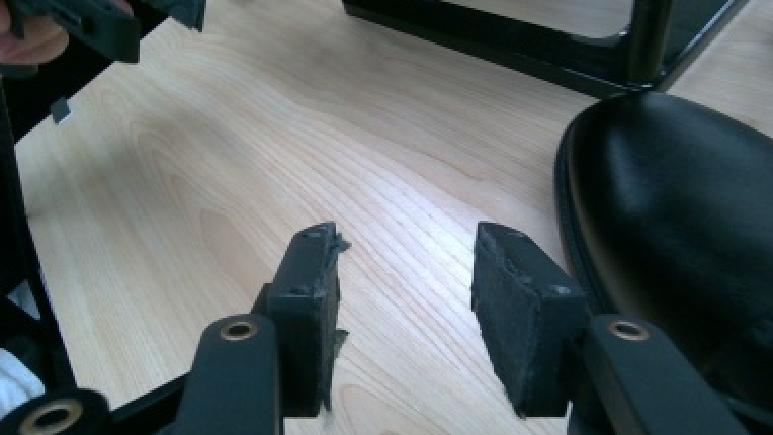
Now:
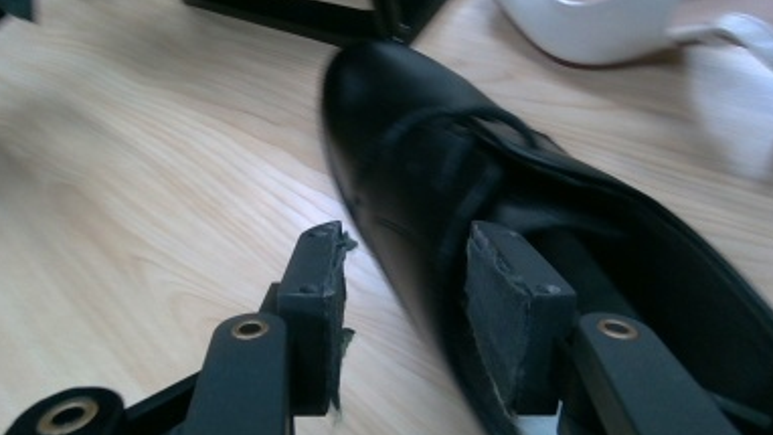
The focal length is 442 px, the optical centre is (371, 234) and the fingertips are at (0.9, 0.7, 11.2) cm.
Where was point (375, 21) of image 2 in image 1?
[626, 66]
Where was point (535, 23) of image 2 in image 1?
out of view
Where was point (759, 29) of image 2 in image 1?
out of view
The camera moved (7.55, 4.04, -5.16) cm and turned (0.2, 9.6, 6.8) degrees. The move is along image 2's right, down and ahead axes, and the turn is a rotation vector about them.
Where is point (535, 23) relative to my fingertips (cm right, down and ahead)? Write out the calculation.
Same point in image 1: out of view, so can't triangulate
Depth by eye ≈ 25.7 cm
Right of the camera = (x - centre x) · depth / focal length = (535 - 371) · 25.7 / 442 = 9.5 cm
Down from the camera = (y - centre y) · depth / focal length = (23 - 234) · 25.7 / 442 = -12.3 cm
From the fingertips = (right, down, depth) - fingertips = (9.5, -12.3, 25.7) - (0.9, 0.7, 11.2) = (8.6, -13.0, 14.5) cm
Between the fingers? no
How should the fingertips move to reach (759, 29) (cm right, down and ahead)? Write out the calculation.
Same point in image 1: out of view, so can't triangulate
Depth by eye ≈ 17.8 cm
Right of the camera ≈ 15.8 cm
Down from the camera ≈ -8.3 cm
From the fingertips = (right, down, depth) - fingertips = (15.8, -8.3, 17.8) - (0.9, 0.7, 11.2) = (14.9, -9.0, 6.6) cm
Between the fingers? no
